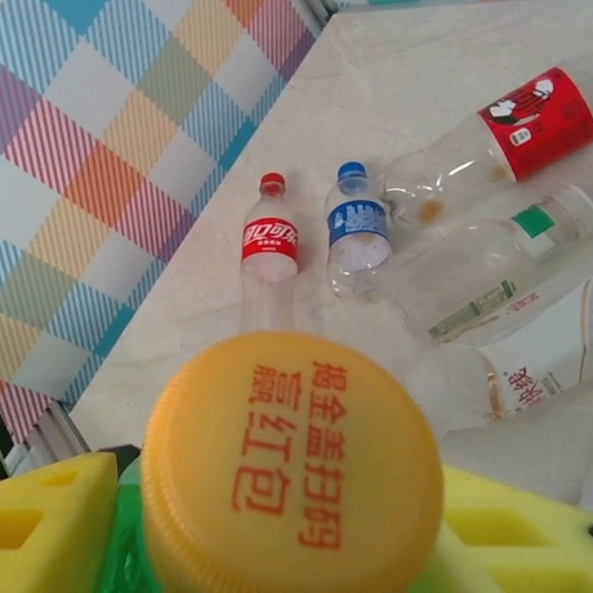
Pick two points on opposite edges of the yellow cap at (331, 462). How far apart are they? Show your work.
Actual span ≈ 3.4 cm
Endpoints: (142, 462), (440, 462)
Apparent span = 440 − 142 = 298 px
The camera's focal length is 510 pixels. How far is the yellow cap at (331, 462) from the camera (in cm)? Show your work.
Depth = focal length × actual span / apparent span = 510 × 3.4 / 298 = 5.8 cm
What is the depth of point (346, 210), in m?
0.483
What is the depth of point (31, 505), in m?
0.070
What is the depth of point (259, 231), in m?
0.542
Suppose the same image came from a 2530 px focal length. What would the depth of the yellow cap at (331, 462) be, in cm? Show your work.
Depth = focal length × actual span / apparent span = 2530 × 3.4 / 298 = 28.9 cm
